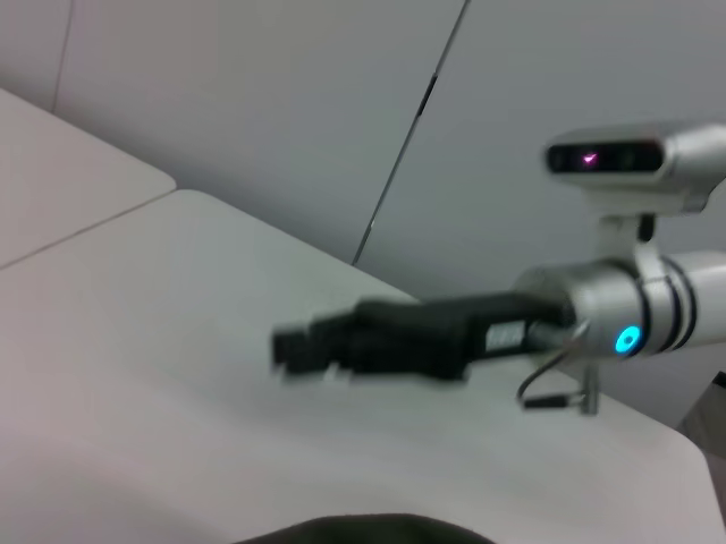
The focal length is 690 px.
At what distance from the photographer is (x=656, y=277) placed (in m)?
0.410

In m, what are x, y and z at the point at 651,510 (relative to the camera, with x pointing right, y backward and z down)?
(0.239, -0.564, 0.189)

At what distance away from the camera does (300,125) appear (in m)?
0.742

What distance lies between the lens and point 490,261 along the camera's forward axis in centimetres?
74.8

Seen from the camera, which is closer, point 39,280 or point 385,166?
point 39,280

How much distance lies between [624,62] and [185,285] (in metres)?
0.441

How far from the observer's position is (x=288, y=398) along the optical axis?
50.5 cm

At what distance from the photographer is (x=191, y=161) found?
0.792m

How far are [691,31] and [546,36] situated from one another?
0.123 m

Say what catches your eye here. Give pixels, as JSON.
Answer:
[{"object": "shirt", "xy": [363, 528]}]

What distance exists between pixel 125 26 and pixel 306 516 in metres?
0.573

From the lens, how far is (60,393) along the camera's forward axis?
428 mm

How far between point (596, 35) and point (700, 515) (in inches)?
16.90

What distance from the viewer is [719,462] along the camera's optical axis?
2348 mm

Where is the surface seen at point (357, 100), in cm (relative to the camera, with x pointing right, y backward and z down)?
(0.2, -71.5, -18.3)

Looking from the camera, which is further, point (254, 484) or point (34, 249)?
point (34, 249)

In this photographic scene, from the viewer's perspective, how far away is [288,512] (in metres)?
0.414
